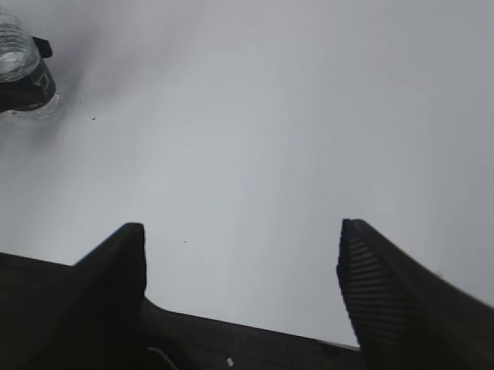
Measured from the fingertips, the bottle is 35.1cm away.
